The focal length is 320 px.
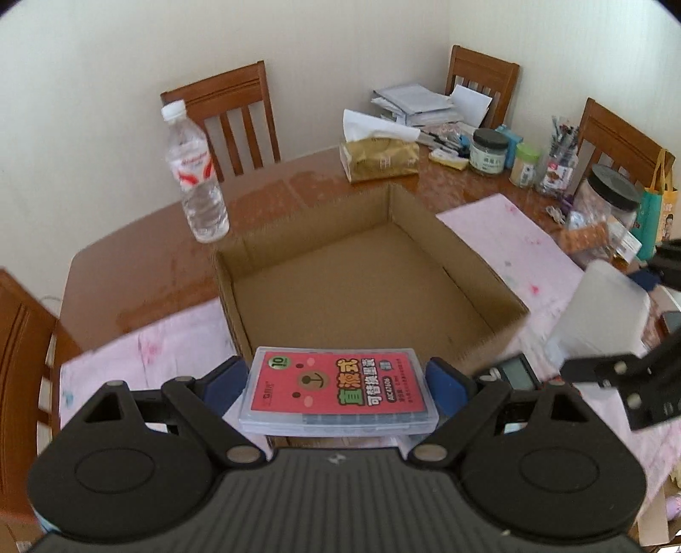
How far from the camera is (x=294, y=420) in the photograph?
12.1 cm

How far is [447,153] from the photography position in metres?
0.58

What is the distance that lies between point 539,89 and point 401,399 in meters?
1.34

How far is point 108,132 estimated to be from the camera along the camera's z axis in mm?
821

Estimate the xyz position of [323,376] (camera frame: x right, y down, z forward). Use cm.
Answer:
(-0.6, 4.2, 14.2)

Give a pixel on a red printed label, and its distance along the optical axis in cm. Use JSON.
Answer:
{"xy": [338, 389], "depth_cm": 13.5}

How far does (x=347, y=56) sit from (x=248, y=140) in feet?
1.79

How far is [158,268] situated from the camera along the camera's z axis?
17.36 inches

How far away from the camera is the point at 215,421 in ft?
0.23

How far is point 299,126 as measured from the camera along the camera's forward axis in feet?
3.94

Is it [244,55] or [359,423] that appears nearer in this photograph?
[359,423]

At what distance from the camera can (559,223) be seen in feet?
1.46

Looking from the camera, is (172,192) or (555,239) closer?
(555,239)

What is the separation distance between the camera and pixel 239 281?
388 millimetres

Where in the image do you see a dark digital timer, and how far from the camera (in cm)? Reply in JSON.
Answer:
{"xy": [517, 371], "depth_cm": 28.8}

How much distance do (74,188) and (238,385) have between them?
1.29 m

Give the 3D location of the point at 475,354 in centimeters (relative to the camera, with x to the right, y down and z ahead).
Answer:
(11.3, 5.6, 23.9)

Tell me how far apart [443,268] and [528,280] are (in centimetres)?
13.1

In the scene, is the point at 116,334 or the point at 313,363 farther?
the point at 116,334
